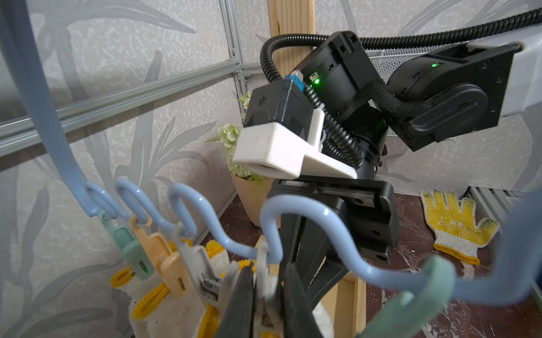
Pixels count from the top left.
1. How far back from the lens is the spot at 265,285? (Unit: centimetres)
The spot at 265,285 appears at a camera distance of 7.7 cm.
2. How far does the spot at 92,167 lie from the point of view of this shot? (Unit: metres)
Looking through the camera, the spot at 92,167 is about 0.332 m away.
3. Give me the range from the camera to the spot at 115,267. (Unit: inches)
The spot at 115,267 is at a depth of 15.0 in.
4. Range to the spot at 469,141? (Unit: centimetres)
Looking through the camera, the spot at 469,141 is about 52.0 cm away.
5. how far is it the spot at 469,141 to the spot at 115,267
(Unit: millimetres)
The distance of the spot at 469,141 from the spot at 115,267 is about 906 mm.
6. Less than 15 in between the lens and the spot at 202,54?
No
